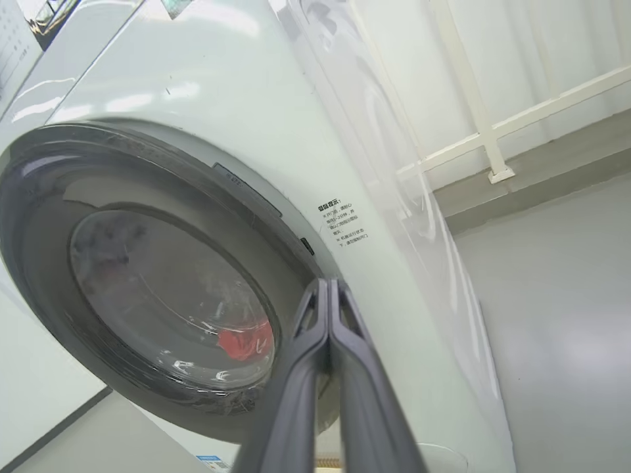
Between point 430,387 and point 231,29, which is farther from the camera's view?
point 430,387

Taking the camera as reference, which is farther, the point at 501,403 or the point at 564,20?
the point at 564,20

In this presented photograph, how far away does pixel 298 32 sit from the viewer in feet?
0.844

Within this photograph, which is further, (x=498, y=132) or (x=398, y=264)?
(x=498, y=132)

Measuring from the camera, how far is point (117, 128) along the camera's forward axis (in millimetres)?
267

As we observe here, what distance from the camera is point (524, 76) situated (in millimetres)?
1081

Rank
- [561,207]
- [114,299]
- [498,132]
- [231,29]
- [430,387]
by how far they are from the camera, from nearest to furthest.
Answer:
[231,29]
[430,387]
[114,299]
[561,207]
[498,132]

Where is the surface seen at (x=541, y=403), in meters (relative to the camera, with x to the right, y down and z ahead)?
(0.392, 0.289, 0.521)

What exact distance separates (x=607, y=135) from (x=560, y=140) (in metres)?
0.150

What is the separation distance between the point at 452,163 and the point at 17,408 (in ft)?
7.717

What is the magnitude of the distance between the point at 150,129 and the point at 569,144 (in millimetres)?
1303

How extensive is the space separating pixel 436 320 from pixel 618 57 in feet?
3.982

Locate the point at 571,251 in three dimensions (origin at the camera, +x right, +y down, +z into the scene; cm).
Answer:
(63.9, 3.6, 78.2)

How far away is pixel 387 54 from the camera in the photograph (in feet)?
3.818

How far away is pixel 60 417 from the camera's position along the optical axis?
1.570 meters

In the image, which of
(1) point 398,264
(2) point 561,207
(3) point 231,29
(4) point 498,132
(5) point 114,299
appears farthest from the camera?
(4) point 498,132

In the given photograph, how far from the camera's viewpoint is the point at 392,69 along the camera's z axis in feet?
3.861

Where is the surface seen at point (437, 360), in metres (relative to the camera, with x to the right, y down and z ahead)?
(0.139, 0.143, 0.355)

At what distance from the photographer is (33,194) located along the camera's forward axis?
329 millimetres

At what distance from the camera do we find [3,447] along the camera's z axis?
147.5 cm

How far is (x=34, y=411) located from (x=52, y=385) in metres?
0.159

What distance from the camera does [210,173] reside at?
263mm

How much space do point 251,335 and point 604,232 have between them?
876 mm
